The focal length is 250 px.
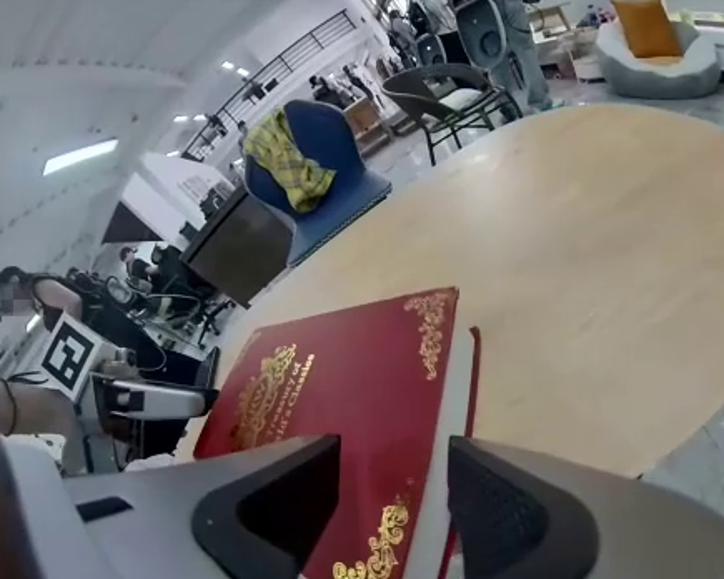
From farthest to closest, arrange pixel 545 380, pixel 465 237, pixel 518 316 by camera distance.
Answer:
pixel 465 237 → pixel 518 316 → pixel 545 380

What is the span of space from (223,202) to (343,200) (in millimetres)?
1175

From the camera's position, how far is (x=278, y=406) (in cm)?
17.4

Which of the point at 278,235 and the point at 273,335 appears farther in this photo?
the point at 278,235

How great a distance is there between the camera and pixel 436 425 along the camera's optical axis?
97 millimetres

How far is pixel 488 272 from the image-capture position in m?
0.20

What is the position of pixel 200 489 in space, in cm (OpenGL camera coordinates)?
(-4.1, -4.7, -4.6)

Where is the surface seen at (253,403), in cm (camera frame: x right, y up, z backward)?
(-9.6, -9.7, -19.9)

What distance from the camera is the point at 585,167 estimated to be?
202 mm

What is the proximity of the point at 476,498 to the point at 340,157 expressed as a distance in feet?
3.40

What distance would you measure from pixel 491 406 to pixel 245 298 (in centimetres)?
211.2

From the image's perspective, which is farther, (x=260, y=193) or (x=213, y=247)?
(x=213, y=247)

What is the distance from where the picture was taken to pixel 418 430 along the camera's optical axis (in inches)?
3.88

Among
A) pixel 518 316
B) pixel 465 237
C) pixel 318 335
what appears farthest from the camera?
pixel 465 237

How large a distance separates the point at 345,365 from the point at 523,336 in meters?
0.12

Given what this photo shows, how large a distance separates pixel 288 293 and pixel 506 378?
414 millimetres

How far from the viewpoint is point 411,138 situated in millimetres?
2842

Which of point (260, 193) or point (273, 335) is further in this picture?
point (260, 193)

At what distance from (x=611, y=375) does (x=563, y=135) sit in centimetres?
34.8

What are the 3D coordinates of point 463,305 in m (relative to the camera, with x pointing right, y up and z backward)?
(0.084, -0.012, -0.198)

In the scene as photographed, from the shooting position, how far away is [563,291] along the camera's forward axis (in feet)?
0.47

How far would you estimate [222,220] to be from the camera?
1.61 m

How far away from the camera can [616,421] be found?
7.8 cm
